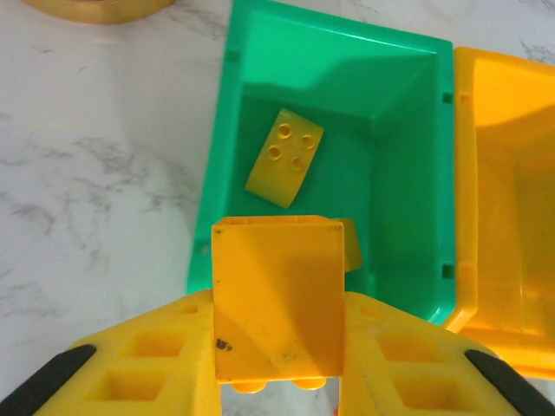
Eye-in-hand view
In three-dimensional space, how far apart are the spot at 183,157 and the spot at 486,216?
approximately 0.224 m
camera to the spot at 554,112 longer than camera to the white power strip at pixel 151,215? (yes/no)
not in frame
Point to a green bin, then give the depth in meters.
214,156, 0.149 m
